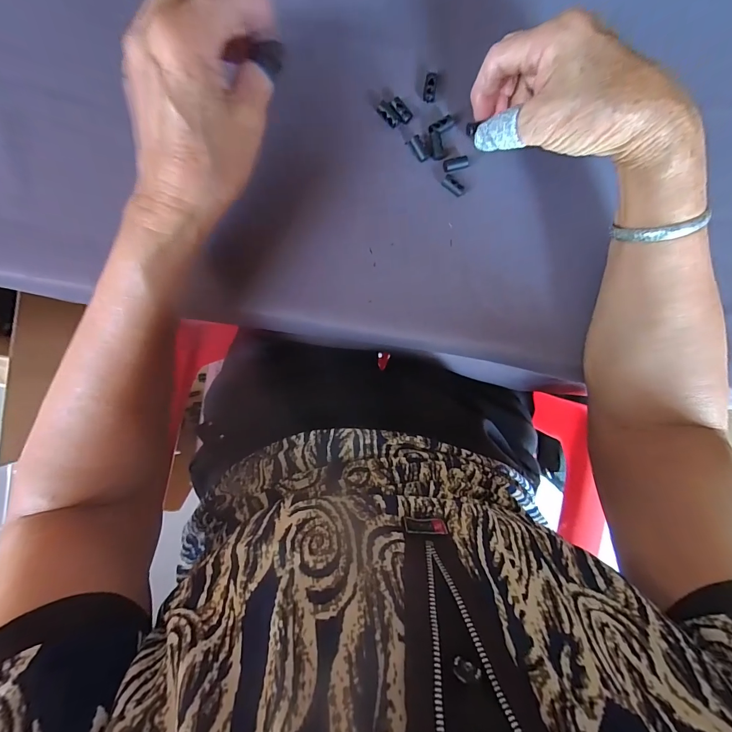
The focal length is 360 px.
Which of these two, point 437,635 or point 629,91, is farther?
point 629,91

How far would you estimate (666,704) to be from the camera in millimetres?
154

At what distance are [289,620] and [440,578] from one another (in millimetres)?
77

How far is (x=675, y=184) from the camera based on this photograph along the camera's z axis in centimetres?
21.9

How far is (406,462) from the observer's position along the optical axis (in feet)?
0.86

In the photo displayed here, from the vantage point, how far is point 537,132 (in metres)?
0.24

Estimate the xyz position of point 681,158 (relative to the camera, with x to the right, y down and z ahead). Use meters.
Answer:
(0.185, -0.122, 0.213)

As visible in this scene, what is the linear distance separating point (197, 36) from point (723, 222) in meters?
0.44

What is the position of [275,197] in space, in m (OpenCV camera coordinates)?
(-0.070, -0.130, 0.279)

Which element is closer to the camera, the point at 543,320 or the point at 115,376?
the point at 115,376

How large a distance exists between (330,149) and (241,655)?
12.83 inches

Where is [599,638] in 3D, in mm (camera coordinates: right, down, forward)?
(112, 131, 174)

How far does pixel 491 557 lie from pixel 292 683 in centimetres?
12.1

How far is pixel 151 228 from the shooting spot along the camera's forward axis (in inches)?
7.93

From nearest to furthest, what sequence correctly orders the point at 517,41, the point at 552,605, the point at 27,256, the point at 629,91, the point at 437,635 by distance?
the point at 437,635, the point at 552,605, the point at 629,91, the point at 517,41, the point at 27,256

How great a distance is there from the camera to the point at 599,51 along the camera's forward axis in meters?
0.21

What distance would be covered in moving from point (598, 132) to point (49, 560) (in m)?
0.41

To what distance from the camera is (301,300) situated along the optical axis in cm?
28.1

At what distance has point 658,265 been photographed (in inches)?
9.42

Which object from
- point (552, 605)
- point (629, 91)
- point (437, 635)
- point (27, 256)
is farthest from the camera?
point (27, 256)

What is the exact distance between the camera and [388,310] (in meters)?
0.29

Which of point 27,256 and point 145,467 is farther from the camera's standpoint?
point 27,256
